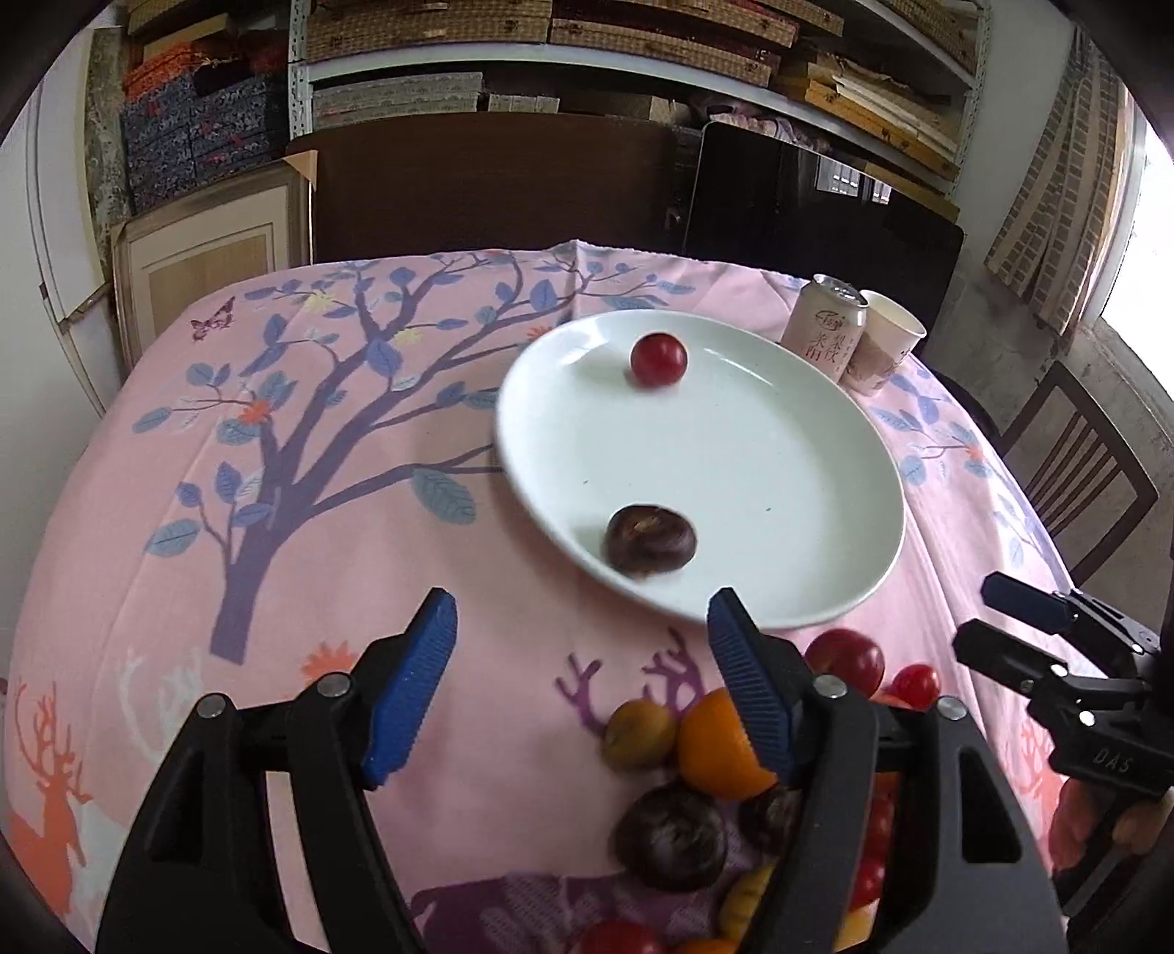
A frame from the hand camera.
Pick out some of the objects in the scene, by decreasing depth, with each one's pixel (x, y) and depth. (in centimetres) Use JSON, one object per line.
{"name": "silver drink can", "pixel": [827, 321], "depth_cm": 30.9}
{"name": "paper cup", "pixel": [891, 332], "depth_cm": 30.6}
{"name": "red cherry tomato", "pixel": [657, 359], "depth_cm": 28.9}
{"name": "white plate", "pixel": [793, 500], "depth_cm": 25.6}
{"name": "brown chestnut", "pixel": [640, 540], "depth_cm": 19.8}
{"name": "red cherry tomato", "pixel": [919, 685], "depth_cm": 16.3}
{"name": "red cherry tomato", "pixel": [848, 654], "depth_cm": 16.1}
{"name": "orange fruit", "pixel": [717, 758], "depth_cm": 13.1}

